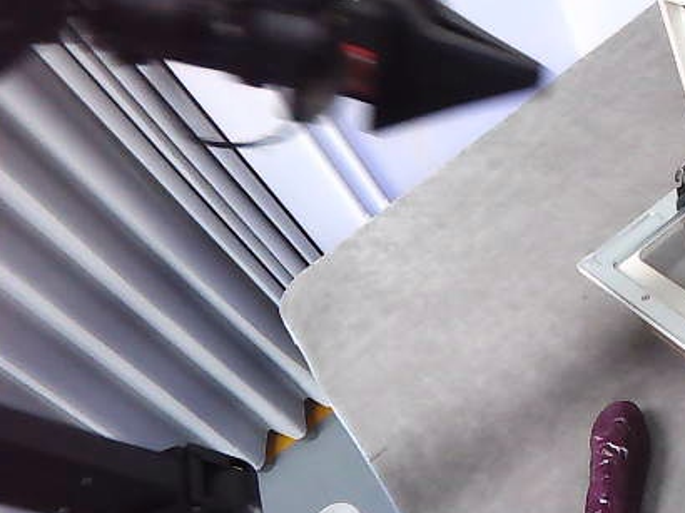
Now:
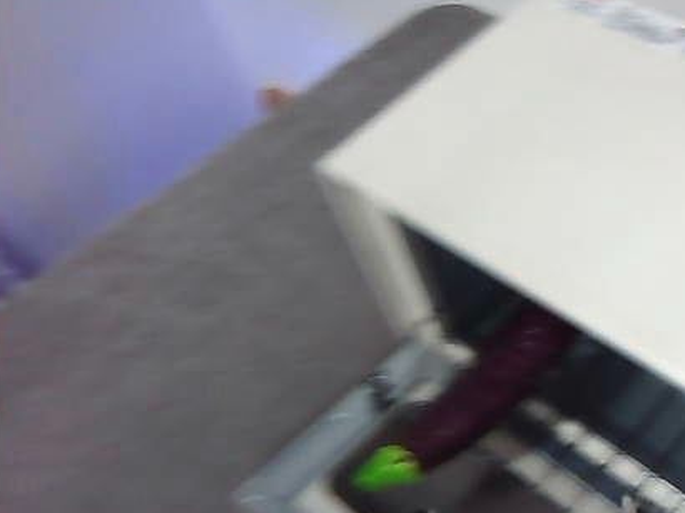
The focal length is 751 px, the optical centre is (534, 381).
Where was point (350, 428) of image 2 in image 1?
[660, 221]
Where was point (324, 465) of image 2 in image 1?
[642, 244]
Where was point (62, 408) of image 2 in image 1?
[462, 238]
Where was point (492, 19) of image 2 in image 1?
out of view
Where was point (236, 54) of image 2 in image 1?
[572, 34]
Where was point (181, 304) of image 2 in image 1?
[540, 170]
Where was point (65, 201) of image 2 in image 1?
[442, 165]
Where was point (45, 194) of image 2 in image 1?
[429, 160]
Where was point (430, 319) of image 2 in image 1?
out of view
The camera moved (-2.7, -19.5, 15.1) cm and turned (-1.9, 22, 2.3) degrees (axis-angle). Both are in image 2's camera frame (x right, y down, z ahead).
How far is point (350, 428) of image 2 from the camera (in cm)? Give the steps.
Match in image 1: (660, 221)
Lens distortion: small
Without the rotation = (660, 221) rotated by (1.9, -22, -2.3) degrees = (360, 193)
Parallax in y = 193 - 428 = -235 px
Pixels from centre = 193 - 381 = -188 px
Depth = (focal length * move down - pixels from centre * move ahead) / parallax = (751 * (-19.5) - (-188) * 15.1) / (-235) = (-14644.5 - (-2838.8)) / (-235) = -11805.7 / (-235) = 50.2 cm
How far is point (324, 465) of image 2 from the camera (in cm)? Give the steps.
Match in image 1: (642, 244)
Lens distortion: small
Without the rotation = (642, 244) rotated by (1.9, -22, -2.3) degrees = (343, 216)
Parallax in y = 216 - 465 = -249 px
Pixels from centre = 216 - 381 = -165 px
Depth = (focal length * move down - pixels from centre * move ahead) / parallax = (751 * (-19.5) - (-165) * 15.1) / (-249) = (-14644.5 - (-2491.5)) / (-249) = -12153 / (-249) = 48.8 cm
